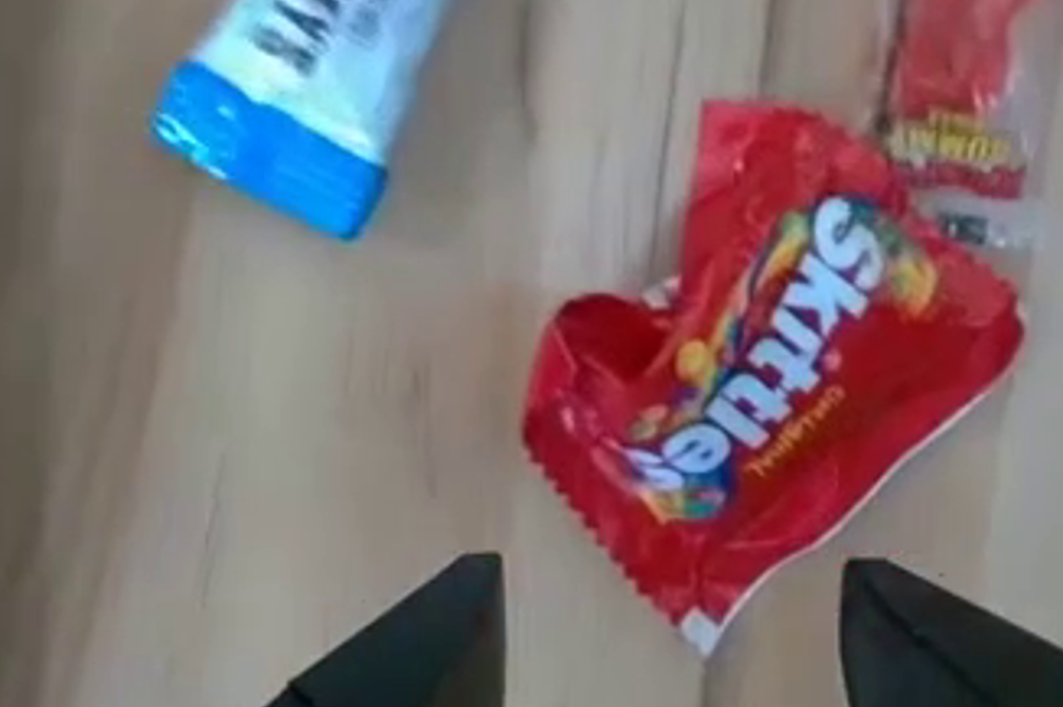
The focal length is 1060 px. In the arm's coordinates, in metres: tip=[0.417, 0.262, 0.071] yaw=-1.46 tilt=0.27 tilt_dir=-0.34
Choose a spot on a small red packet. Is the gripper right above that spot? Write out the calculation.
Small red packet: at (728, 408)
Where the gripper would land: (604, 497)
Error right in the image ≈ 0.018 m
Error up in the image ≈ 0.015 m
Image right, in the arm's axes = (cos(yaw), sin(yaw)) = (cos(-1.46), sin(-1.46)) = (0.111, -0.994)
Image up, in the arm's axes = (-sin(yaw), cos(yaw)) = (0.994, 0.111)
Move = error right × image right + error up × image up = 0.018 × (0.111, -0.994) + 0.015 × (0.994, 0.111) = (0.017, -0.016) m
New position = tip + move = (0.417, 0.262) + (0.017, -0.016) = (0.434, 0.246) m
Distance to move = √(0.017² + (-0.016)²) = 0.023 m
Lined up (within 0.02 m)? 0.023 ≥ 0.02, so no
